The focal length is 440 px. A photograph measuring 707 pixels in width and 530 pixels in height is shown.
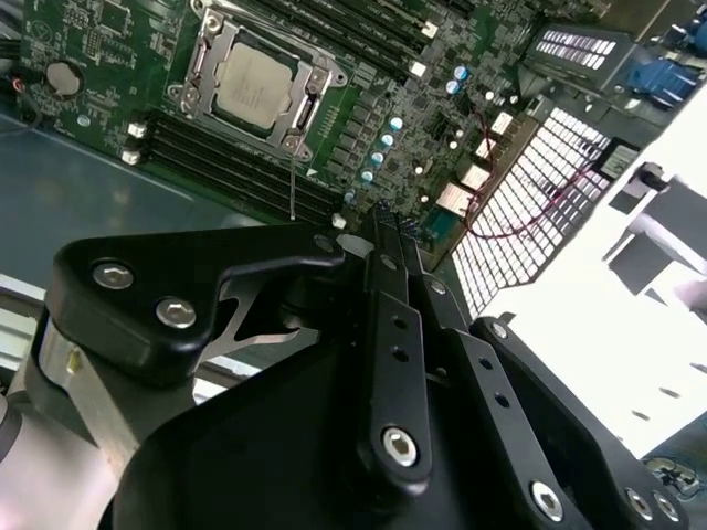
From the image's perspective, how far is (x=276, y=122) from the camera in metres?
0.287

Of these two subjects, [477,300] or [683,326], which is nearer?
[477,300]

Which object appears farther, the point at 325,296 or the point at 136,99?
the point at 136,99

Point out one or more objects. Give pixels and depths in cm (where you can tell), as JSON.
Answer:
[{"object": "thin wire lever", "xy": [293, 182]}, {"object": "cpu", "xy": [253, 83], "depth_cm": 27.4}]

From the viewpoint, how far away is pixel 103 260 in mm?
76

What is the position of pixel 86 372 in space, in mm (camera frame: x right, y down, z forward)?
(-43, 18, 71)

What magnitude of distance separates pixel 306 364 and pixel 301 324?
0.029 meters

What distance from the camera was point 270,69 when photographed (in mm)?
270

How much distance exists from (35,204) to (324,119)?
178mm

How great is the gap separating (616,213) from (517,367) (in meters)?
0.092

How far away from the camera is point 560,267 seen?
0.568ft

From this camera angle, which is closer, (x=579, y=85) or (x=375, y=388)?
(x=375, y=388)

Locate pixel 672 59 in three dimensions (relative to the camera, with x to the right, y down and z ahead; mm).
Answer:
(122, -78, 166)

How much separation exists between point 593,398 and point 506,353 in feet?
1.397

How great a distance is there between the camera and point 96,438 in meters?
0.071

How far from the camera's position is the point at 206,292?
80 mm

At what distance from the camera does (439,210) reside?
0.320 m

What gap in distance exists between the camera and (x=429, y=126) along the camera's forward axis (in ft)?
0.961
